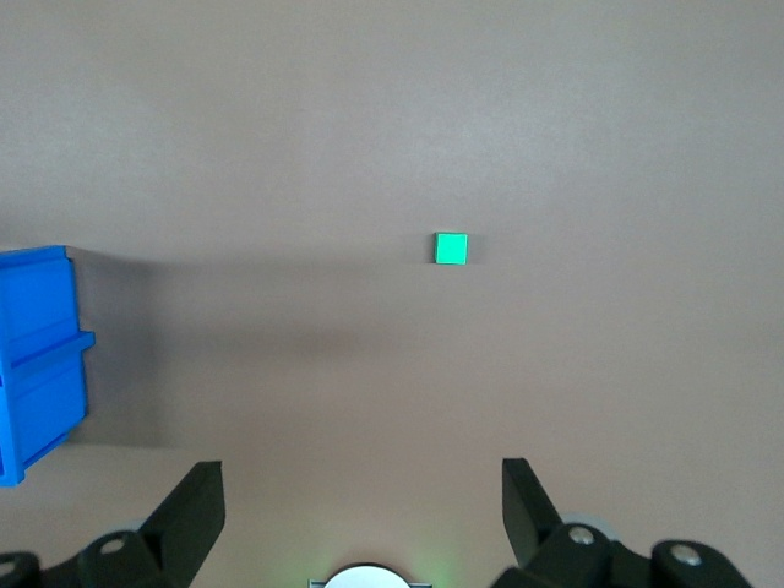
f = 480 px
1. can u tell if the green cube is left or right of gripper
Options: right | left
right
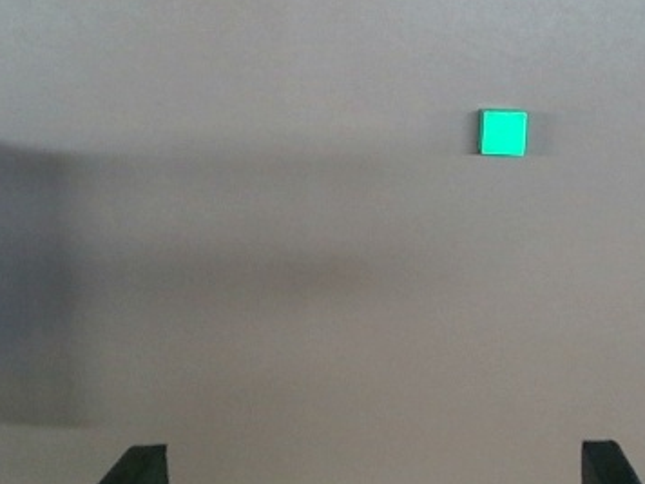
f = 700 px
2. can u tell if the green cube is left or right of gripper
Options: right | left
right
